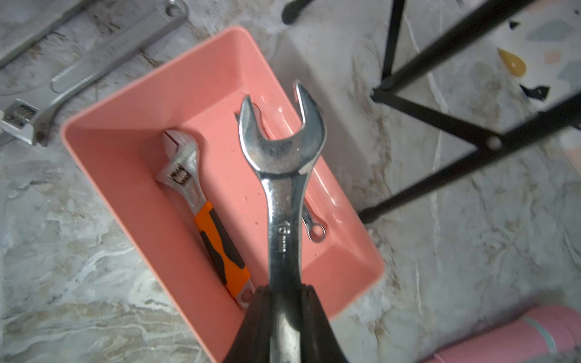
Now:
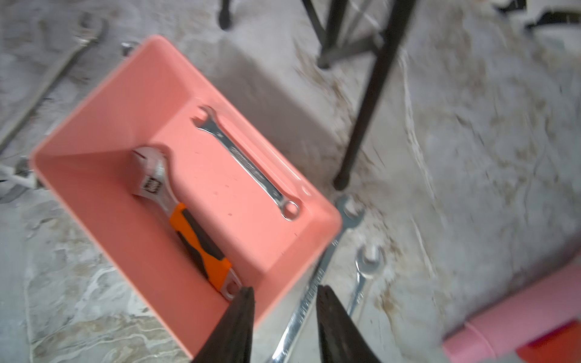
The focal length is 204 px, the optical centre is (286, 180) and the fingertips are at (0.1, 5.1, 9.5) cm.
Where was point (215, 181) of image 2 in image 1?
[248, 186]
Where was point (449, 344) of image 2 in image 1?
out of view
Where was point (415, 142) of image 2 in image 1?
[435, 193]
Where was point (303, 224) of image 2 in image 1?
[324, 248]
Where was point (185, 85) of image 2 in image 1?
[240, 77]
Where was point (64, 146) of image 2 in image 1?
[99, 120]
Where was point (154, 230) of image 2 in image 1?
[174, 222]
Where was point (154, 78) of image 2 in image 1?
[216, 66]
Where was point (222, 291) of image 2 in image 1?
[237, 298]
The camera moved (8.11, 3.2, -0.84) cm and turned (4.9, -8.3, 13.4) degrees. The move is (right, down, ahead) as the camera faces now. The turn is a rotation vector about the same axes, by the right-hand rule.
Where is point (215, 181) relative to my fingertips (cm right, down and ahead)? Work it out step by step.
Match in image 1: (248, 186)
Lens distortion: small
With the camera's turn undone = (248, 186) rotated by (-4.9, 8.3, -13.4) degrees = (282, 208)
Shift in x = 282 - 215 = 67 px
Pixels from centre = 282 - 286 = -4 px
Depth = (focal length × move right - pixels from centre × move ahead) / shift = (204 × 8.11 - (-4) × (-0.84)) / 67 = (1654.44 - 3.36) / 67 = 1651.08 / 67 = 24.6 cm
Right of the camera = (x - centre x) × depth / focal length = (215 - 286) × 24.6 / 204 = -8.6 cm
Down from the camera = (y - centre y) × depth / focal length = (181 - 180) × 24.6 / 204 = 0.1 cm
From the fingertips = (right, down, depth) - fingertips = (-8.6, 0.1, 24.6) - (0.1, 5.1, 9.5) = (-8.7, -5.0, 15.1) cm
Between the fingers? no
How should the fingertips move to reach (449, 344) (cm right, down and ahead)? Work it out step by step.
Match in image 1: out of view, so can't triangulate
Estimated depth ≈ 22.0 cm
Right of the camera ≈ 17.7 cm
Down from the camera ≈ 16.6 cm
From the fingertips = (right, down, depth) - fingertips = (17.7, 16.6, 22.0) - (0.1, 5.1, 9.5) = (17.6, 11.5, 12.5) cm
Between the fingers? no
